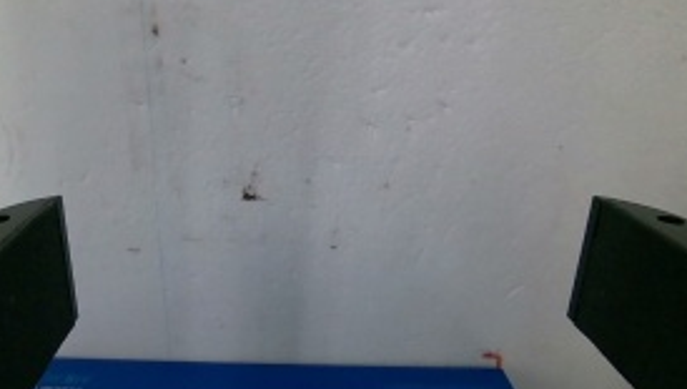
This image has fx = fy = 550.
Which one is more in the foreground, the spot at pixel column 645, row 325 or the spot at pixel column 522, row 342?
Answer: spot at pixel column 645, row 325
